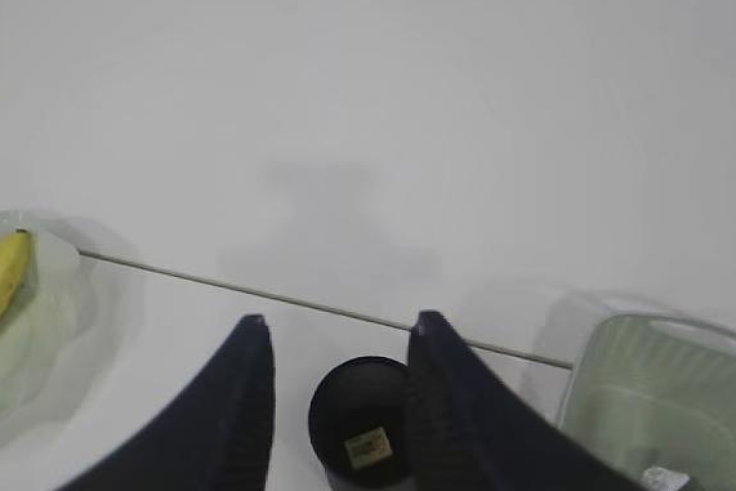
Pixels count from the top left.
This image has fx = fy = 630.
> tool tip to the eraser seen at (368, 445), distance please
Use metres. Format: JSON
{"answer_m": 0.390}
